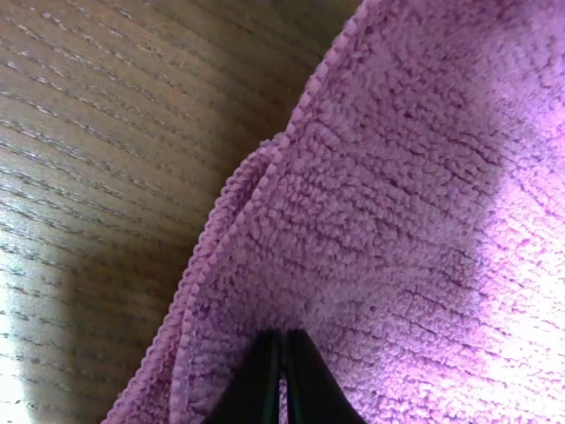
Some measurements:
the spot at (426,378) depth ... 111 millimeters
depth order the spot at (30,97) vs the spot at (385,305) - farther ... the spot at (385,305)
extra depth of the spot at (484,309) over the spot at (344,45) ... 30 millimeters
